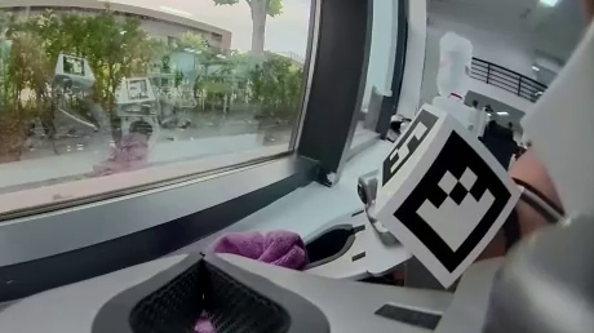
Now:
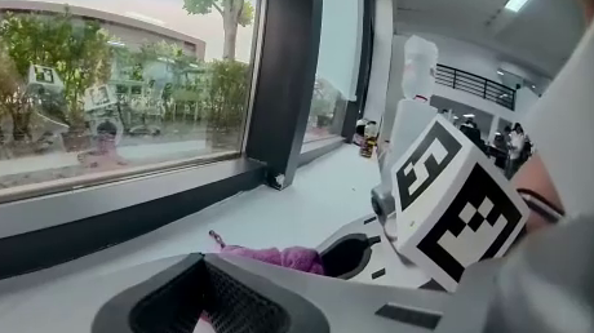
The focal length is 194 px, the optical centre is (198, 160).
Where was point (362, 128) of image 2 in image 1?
[396, 125]
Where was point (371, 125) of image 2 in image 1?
[406, 123]
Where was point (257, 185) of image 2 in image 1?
[308, 182]
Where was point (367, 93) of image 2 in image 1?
[401, 88]
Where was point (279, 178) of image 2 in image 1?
[330, 176]
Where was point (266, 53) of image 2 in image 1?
[321, 54]
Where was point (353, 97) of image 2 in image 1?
[388, 92]
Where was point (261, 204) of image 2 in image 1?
[317, 199]
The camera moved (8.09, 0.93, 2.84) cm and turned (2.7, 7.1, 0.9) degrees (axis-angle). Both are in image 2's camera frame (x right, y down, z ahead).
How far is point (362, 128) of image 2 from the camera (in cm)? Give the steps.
Match in image 1: (396, 125)
Lens distortion: too large to triangulate
Depth by eye ≈ 147.8 cm
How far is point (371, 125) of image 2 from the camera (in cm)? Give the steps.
Match in image 1: (406, 123)
Lens distortion: too large to triangulate
Depth by eye ≈ 98.2 cm
